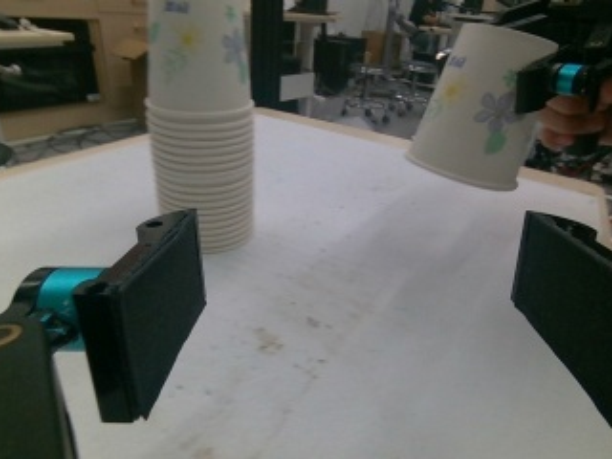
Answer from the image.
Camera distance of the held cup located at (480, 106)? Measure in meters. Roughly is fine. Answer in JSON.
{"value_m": 0.2}
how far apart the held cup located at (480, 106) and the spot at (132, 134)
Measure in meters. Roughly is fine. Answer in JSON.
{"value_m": 2.6}
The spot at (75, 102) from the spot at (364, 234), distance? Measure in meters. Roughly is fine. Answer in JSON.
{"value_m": 2.7}
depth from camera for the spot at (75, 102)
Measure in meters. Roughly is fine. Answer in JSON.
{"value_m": 2.5}
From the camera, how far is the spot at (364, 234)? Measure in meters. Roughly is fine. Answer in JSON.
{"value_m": 0.3}
